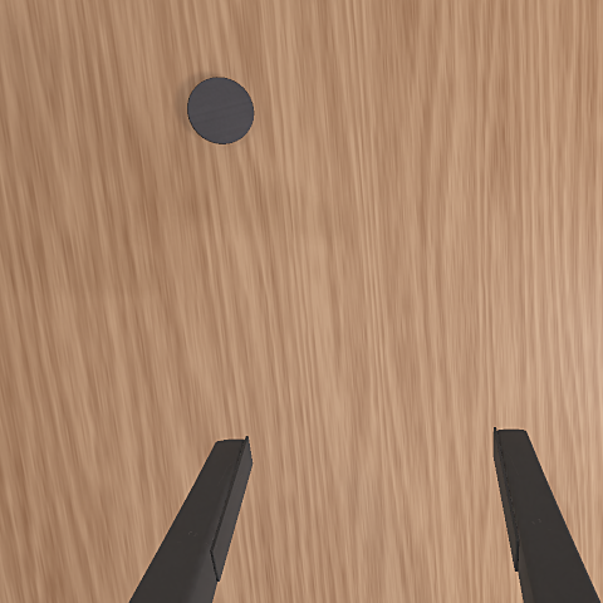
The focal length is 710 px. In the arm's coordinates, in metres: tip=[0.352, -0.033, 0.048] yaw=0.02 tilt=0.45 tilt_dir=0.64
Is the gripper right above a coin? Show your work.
Coin: at (220, 111)
Where the gripper would land: (295, 358)
Error right in the image ≈ -0.017 m
Error up in the image ≈ 0.076 m
Image right, in the arm's axes = (cos(yaw), sin(yaw)) = (cos(0.02), sin(0.02)) = (1.000, 0.020)
Image up, in the arm's axes = (-sin(yaw), cos(yaw)) = (-0.020, 1.000)
Move = error right * image right + error up * image up = -0.017 * (1.000, 0.020) + 0.076 * (-0.020, 1.000) = (-0.019, 0.076) m
Target = tip + move = (0.352, -0.033) + (-0.019, 0.076) = (0.333, 0.043) m
Distance to move = sqrt((-0.019)^2 + 0.076^2) = 0.078 m
Lined up (within 0.02 m)? 0.078 >= 0.02, so no
